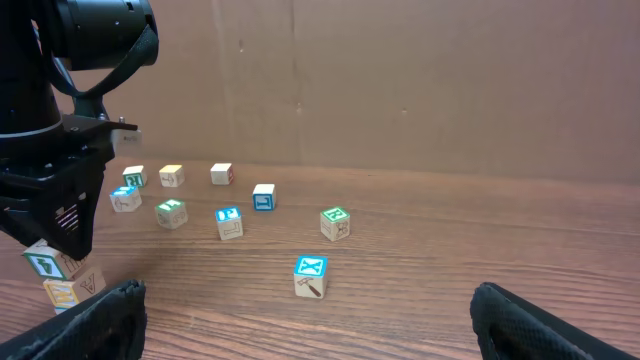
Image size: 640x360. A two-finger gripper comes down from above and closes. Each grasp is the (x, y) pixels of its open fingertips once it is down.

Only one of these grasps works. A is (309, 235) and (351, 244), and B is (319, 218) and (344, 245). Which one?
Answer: B

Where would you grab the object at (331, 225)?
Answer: [[313, 229], [356, 229]]

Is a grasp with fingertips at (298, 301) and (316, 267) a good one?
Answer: Yes

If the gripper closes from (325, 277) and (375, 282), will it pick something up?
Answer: No

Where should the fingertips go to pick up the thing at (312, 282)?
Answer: [[288, 280], [337, 287]]

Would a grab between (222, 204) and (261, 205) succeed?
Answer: No

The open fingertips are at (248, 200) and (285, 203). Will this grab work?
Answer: Yes

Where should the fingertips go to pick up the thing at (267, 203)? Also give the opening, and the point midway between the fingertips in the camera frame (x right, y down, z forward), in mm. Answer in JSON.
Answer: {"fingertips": [[241, 202], [291, 202]], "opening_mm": 78, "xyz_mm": [-79, 38, 503]}

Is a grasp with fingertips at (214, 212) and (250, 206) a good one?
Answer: No

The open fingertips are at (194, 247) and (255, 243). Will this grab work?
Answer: No

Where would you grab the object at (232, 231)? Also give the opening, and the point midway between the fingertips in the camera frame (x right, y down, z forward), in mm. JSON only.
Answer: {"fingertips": [[210, 232], [249, 224]], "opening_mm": 52, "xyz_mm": [-117, 68, 441]}

